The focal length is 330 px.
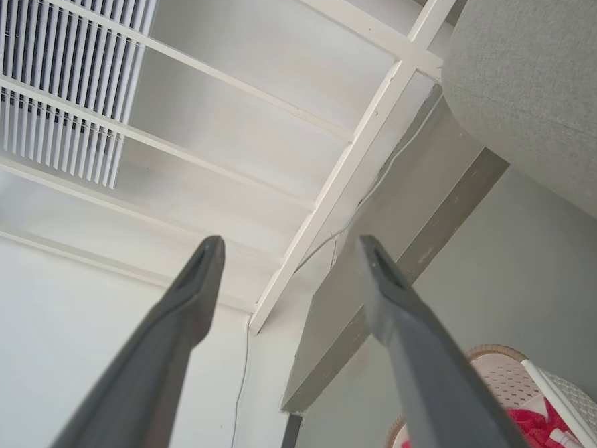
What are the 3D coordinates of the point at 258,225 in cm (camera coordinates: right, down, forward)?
(-13.4, 0.5, 109.6)

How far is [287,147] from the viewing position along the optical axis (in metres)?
1.00

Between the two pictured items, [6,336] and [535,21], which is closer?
[535,21]

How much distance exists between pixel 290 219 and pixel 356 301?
0.38 m

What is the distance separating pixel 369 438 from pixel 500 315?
41.1cm

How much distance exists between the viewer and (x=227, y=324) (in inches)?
39.25

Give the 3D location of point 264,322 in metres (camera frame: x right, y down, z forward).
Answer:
(-0.106, 0.313, 1.040)

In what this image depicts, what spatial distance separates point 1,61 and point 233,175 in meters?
0.54

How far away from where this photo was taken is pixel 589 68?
205 mm

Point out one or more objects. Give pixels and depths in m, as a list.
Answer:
- basket (579, 404): 0.348 m

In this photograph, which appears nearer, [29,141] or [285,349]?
[29,141]

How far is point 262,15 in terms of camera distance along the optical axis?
32.36 inches

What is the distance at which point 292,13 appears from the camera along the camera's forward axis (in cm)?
82.8

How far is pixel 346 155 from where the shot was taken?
771 millimetres

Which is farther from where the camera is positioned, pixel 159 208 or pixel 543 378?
pixel 159 208

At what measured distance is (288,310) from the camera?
1.08m

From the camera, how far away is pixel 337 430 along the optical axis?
848mm

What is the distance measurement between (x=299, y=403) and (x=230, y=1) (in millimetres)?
1137
